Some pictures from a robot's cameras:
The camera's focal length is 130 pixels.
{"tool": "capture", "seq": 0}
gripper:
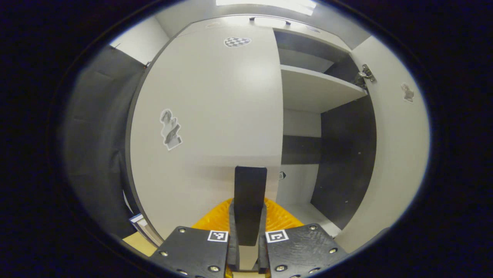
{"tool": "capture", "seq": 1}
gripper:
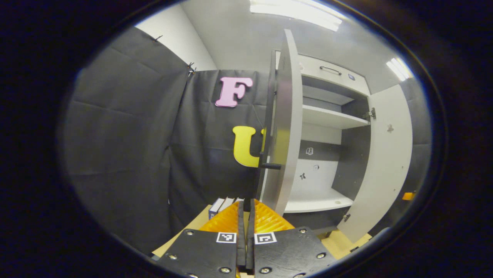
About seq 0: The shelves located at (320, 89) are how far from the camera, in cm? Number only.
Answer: 24.7
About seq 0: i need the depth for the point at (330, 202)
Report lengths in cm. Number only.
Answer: 29.9
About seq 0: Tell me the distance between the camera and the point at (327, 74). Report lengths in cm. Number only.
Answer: 31.9
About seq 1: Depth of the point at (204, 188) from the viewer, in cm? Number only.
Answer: 69.6
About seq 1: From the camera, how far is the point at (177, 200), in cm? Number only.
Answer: 70.2
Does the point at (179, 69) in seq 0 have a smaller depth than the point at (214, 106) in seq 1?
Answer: yes
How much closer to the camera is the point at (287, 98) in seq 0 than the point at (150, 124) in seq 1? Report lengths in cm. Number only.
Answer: 24.9
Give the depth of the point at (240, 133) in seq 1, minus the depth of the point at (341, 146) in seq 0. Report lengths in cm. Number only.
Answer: 38.7
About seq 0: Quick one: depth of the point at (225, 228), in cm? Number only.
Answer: 7.5
